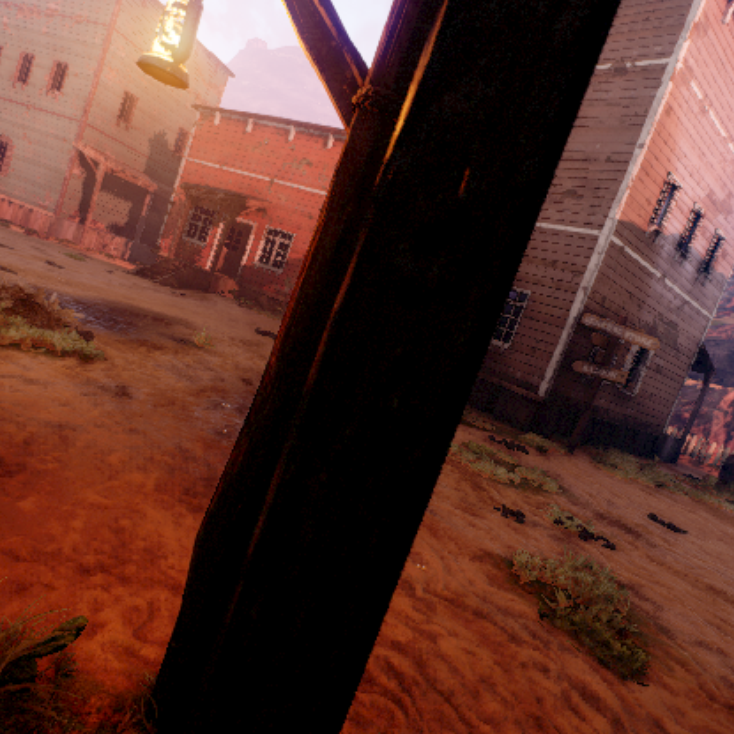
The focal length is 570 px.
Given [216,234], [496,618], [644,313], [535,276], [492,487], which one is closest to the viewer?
[496,618]

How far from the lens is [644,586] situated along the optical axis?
580cm

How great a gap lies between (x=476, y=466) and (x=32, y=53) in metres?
27.0

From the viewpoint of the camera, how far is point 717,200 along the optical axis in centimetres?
1631

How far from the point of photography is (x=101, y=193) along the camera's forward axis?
25261 millimetres

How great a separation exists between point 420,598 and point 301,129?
2004 centimetres

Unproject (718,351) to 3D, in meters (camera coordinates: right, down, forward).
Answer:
(21.42, -0.99, 35.50)

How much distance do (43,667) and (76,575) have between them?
66cm

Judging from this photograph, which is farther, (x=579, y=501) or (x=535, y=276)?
(x=535, y=276)

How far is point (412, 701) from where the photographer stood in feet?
8.89

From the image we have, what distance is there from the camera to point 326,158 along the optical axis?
20198 millimetres

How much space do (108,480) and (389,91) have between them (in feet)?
10.6

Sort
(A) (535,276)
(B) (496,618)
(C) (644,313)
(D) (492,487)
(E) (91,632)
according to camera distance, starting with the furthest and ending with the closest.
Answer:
(C) (644,313) → (A) (535,276) → (D) (492,487) → (B) (496,618) → (E) (91,632)

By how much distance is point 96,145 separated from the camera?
24.1m

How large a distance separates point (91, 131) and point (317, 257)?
2659 centimetres

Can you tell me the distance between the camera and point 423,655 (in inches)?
122

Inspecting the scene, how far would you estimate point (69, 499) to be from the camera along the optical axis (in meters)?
3.34

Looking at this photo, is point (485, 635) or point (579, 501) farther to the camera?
point (579, 501)

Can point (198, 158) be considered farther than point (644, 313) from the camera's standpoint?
Yes

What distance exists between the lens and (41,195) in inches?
934

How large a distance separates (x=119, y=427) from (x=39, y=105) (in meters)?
25.4

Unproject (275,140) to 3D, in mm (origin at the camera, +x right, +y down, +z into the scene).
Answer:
(-3531, -8591, 21281)

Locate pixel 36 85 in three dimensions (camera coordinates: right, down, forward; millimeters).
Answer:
(-14341, -12168, 23834)
